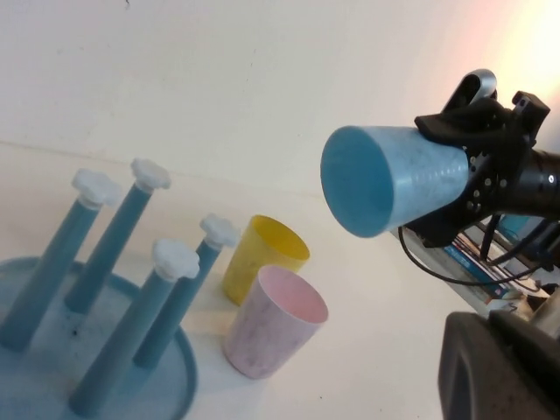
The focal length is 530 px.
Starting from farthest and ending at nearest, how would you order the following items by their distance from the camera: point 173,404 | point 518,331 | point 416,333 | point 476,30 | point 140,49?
1. point 476,30
2. point 416,333
3. point 140,49
4. point 173,404
5. point 518,331

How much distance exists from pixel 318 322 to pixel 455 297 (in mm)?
671

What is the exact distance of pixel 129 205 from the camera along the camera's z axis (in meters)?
0.428

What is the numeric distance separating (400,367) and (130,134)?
464 millimetres

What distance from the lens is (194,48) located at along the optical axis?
684mm

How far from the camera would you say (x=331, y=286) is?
775 mm

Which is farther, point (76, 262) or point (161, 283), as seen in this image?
point (76, 262)

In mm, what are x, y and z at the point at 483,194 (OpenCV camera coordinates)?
(166, -18, 427)

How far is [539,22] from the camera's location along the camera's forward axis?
1.222 m

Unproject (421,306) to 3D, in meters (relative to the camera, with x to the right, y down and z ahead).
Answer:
(0.251, 0.156, 0.920)

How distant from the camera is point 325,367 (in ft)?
1.918

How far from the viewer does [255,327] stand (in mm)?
479

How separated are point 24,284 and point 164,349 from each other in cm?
11.9

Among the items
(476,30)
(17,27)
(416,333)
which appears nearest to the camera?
(17,27)

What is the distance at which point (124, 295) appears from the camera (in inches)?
19.35

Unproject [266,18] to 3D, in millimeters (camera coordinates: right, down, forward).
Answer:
(-14, -274, 733)

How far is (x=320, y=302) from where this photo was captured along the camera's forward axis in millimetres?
525

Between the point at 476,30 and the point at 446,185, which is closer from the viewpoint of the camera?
the point at 446,185

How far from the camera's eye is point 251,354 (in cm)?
48.7

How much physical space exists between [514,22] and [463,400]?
49.06 inches

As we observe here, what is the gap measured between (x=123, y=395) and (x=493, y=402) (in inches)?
14.30

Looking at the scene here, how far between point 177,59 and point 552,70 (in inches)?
45.79

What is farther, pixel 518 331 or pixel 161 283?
pixel 161 283
